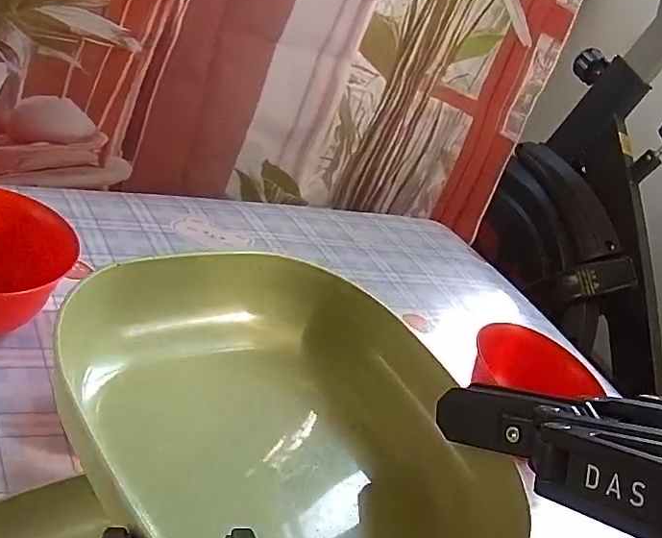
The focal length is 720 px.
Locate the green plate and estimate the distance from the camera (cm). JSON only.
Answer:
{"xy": [265, 417], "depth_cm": 22.8}

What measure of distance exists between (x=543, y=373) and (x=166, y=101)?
0.443 meters

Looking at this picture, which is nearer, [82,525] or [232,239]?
[82,525]

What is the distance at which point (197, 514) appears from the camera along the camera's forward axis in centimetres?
18.4

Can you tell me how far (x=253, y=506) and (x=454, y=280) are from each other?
1.727 feet

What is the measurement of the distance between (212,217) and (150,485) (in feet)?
1.465

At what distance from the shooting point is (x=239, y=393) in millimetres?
230

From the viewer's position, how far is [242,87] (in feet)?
2.418

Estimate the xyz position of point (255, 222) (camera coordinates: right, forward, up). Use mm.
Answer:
(-66, 634, 41)

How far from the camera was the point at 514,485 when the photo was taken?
21.9 cm

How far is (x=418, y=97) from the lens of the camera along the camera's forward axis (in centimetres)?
84.5

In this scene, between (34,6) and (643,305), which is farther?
(643,305)

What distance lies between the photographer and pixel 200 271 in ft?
0.782

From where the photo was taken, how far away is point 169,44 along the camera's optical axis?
2.180 feet

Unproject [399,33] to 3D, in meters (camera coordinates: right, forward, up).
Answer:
(0.085, 0.779, 0.264)

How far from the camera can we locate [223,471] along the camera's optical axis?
0.201m

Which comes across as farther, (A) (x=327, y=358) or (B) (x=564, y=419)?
(A) (x=327, y=358)

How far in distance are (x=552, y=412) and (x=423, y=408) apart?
0.055 meters
